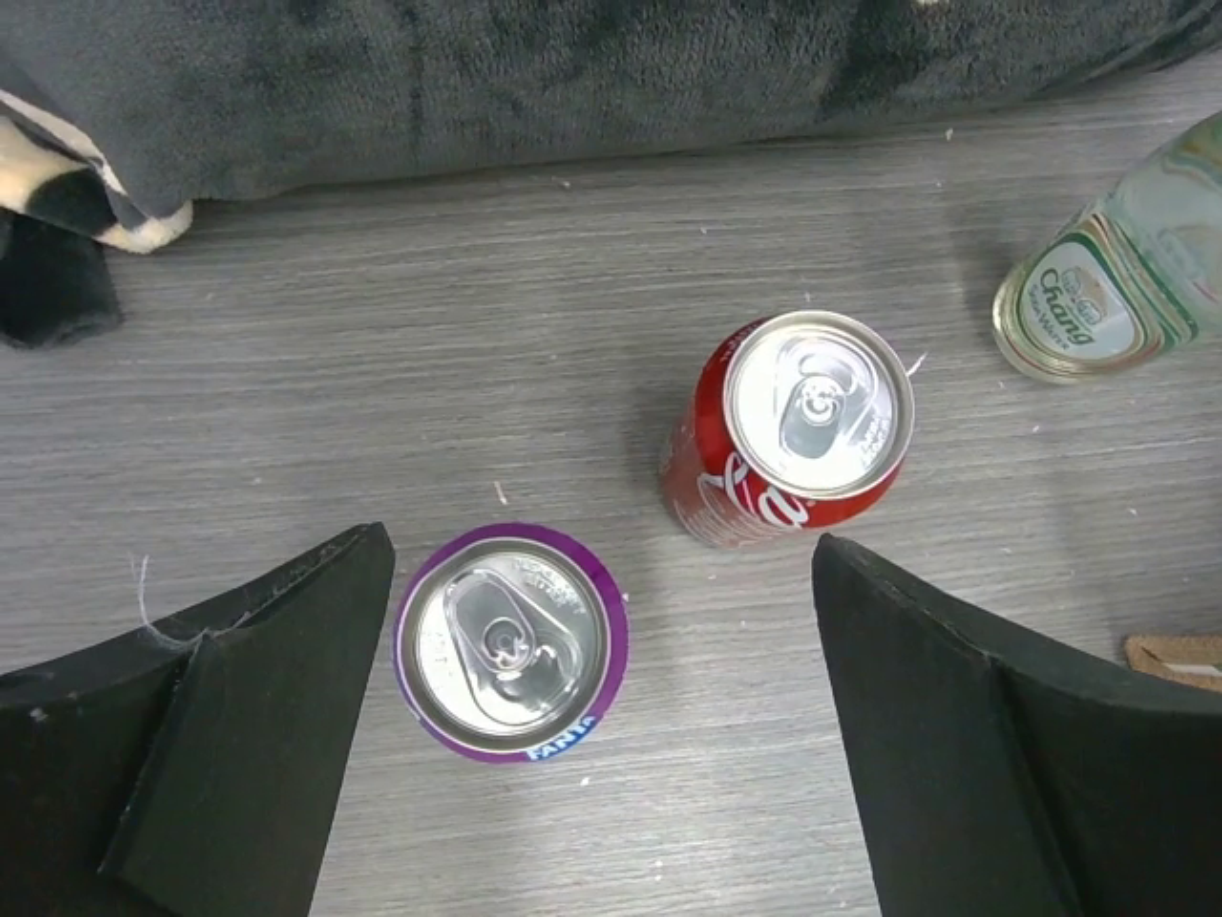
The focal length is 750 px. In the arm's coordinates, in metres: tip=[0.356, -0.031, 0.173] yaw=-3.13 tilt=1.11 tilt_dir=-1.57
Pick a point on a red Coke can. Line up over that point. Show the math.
Red Coke can: pixel (791, 440)
Where the gripper would land: (593, 569)
Offset right in the image: about 0.053 m
Offset up in the image: about 0.035 m
Image right, in the arm's axes = (cos(yaw), sin(yaw)) = (cos(-3.13), sin(-3.13)) = (-1.000, -0.012)
Image up, in the arm's axes = (-sin(yaw), cos(yaw)) = (0.012, -1.000)
Move = offset right * image right + offset up * image up = 0.053 * (-1.000, -0.012) + 0.035 * (0.012, -1.000) = (-0.053, -0.036) m
Target = tip + move = (0.356, -0.031) + (-0.053, -0.036) = (0.303, -0.067) m
Distance to move = sqrt((-0.053)^2 + (-0.036)^2) = 0.064 m
Lined up already (within 0.02 m)? 0.064 >= 0.02, so no
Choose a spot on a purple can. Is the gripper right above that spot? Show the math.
Purple can: pixel (510, 631)
Where the gripper would land: (593, 569)
Offset right in the image: about -0.021 m
Offset up in the image: about -0.017 m
Image right, in the arm's axes = (cos(yaw), sin(yaw)) = (cos(-3.13), sin(-3.13)) = (-1.000, -0.012)
Image up, in the arm's axes = (-sin(yaw), cos(yaw)) = (0.012, -1.000)
Move = offset right * image right + offset up * image up = -0.021 * (-1.000, -0.012) + (-0.017) * (0.012, -1.000) = (0.021, 0.017) m
Target = tip + move = (0.356, -0.031) + (0.021, 0.017) = (0.377, -0.014) m
Distance to move = sqrt(0.021^2 + 0.017^2) = 0.027 m
Lined up (within 0.02 m)? 0.027 >= 0.02, so no
